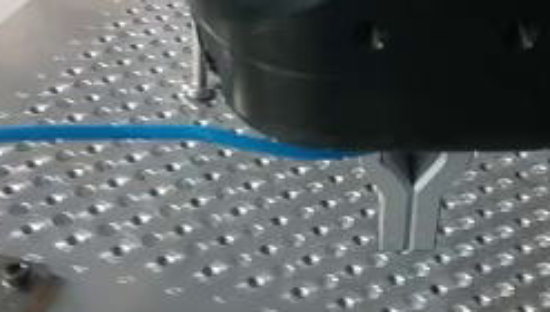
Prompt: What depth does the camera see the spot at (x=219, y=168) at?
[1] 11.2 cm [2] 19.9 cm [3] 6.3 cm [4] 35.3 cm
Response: 4

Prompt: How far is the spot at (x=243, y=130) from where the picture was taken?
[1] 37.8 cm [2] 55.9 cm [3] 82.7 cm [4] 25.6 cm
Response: 1

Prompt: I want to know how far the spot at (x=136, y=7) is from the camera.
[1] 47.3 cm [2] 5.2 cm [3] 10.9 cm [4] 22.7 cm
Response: 1

